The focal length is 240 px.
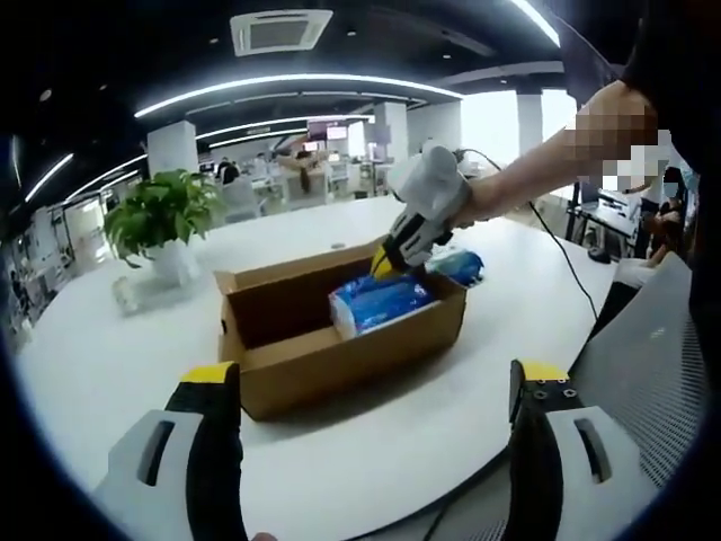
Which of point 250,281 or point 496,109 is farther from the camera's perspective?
point 496,109

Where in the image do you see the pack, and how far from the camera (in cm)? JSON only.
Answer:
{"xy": [377, 302], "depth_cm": 31.9}

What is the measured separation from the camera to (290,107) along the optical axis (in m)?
5.047

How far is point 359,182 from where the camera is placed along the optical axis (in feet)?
17.150

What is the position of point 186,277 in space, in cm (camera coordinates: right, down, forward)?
(-49.9, 4.5, 50.6)

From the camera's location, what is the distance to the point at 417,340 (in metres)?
0.261

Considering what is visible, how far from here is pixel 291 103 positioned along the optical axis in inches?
188.40

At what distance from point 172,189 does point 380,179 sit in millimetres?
4278

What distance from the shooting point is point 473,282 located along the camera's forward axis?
0.455 metres

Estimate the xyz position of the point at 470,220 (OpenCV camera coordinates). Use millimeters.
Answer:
(120, -49, 267)

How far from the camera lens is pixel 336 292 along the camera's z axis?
0.336 m

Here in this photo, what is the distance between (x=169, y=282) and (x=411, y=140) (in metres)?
7.098

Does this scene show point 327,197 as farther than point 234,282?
Yes

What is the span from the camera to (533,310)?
1.152 ft

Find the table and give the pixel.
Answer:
[103, 373]

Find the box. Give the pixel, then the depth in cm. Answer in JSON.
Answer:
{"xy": [338, 360], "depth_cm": 21.6}

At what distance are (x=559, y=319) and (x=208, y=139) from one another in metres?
7.441

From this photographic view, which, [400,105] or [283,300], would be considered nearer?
[283,300]

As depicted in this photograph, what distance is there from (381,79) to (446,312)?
5353 mm

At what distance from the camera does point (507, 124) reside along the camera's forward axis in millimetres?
3981
